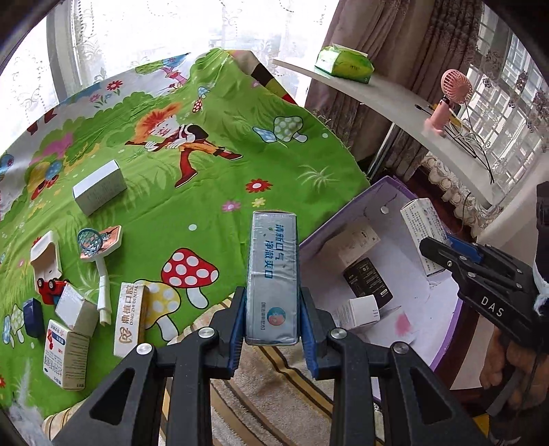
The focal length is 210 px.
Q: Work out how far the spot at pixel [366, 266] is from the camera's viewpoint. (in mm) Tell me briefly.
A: Maybe 317 mm.
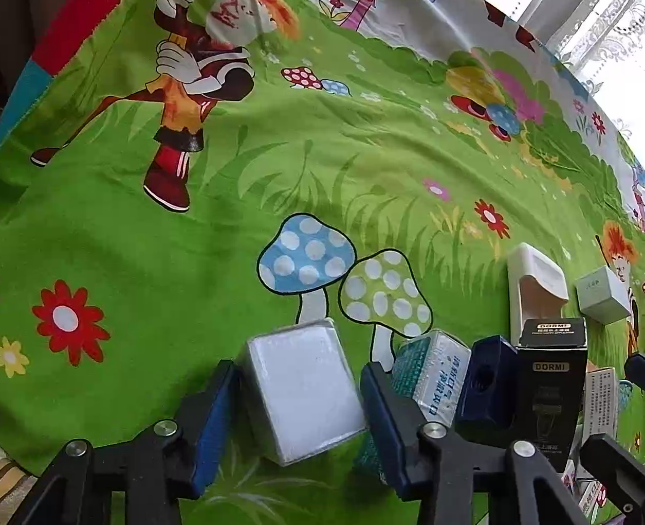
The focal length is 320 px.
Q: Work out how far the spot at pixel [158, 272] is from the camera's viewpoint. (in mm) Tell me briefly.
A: Maybe 125 mm.
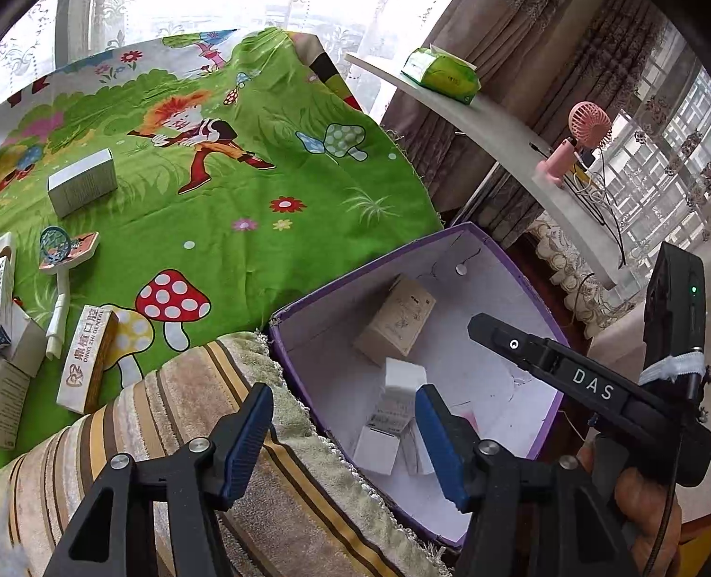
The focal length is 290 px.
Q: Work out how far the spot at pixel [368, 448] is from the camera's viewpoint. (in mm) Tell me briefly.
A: Maybe 240 mm.
